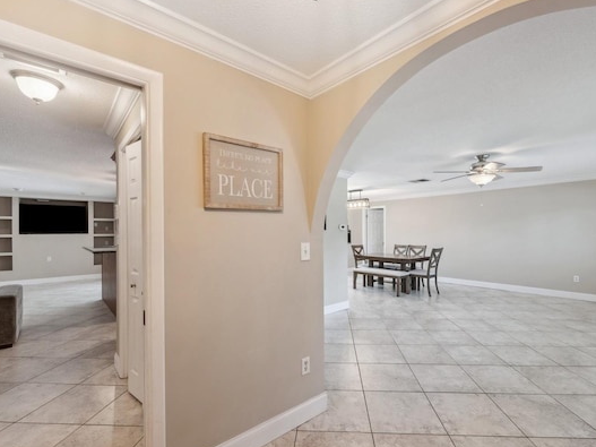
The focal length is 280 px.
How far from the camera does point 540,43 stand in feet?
5.17

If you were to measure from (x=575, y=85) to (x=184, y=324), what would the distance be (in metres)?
3.18

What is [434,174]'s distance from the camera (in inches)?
207

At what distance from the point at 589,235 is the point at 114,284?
8.34 m

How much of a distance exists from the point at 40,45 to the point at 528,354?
14.6 feet

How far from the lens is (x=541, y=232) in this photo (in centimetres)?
540

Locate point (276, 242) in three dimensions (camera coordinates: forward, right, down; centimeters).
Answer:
(186, -13, 13)

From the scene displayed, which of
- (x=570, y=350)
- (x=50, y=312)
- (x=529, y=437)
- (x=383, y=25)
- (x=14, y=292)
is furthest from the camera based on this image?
(x=50, y=312)

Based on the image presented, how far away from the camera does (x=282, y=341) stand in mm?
1869

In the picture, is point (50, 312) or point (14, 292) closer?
point (14, 292)

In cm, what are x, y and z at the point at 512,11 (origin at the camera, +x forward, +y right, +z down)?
(108, 87, -85)

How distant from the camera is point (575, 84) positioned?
198cm

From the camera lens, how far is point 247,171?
173cm

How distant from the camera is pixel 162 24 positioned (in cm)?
145

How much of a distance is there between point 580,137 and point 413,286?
3.95 m

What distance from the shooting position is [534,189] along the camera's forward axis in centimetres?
552

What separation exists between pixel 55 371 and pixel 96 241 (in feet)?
21.4

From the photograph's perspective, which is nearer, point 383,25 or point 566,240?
point 383,25

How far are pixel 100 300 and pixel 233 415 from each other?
5309 mm

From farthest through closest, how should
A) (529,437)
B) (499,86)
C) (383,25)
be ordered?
(499,86) → (529,437) → (383,25)

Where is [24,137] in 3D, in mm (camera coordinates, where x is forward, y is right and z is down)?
(3196, -2834, -888)

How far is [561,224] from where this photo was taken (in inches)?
203
